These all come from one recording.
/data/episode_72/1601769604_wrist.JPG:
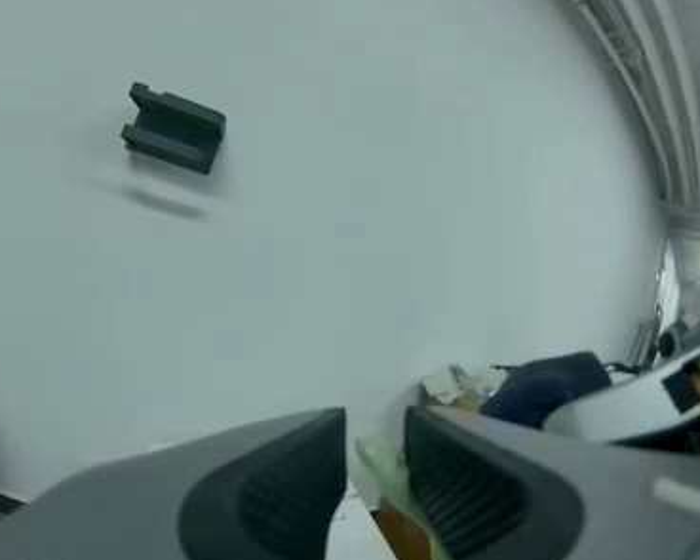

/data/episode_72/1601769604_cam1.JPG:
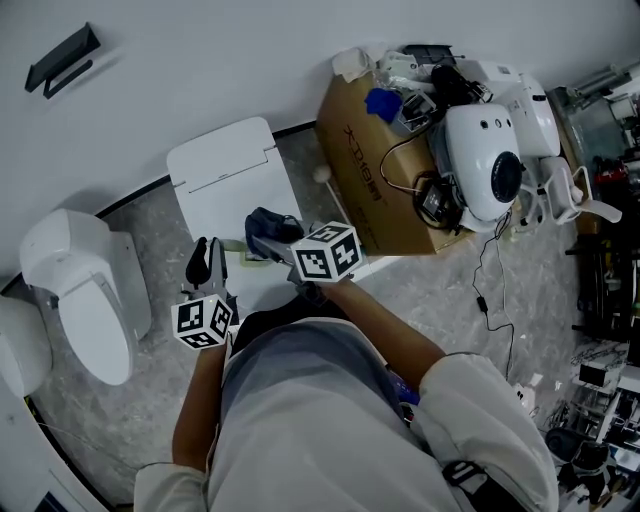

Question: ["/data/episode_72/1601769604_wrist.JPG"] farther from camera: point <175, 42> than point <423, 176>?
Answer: No

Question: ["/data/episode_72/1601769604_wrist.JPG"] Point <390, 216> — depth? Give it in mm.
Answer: 701mm

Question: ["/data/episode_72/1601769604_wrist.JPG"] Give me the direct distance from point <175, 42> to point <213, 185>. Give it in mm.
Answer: 316mm

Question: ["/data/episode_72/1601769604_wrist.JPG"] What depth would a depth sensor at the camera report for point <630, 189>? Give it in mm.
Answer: 1433mm

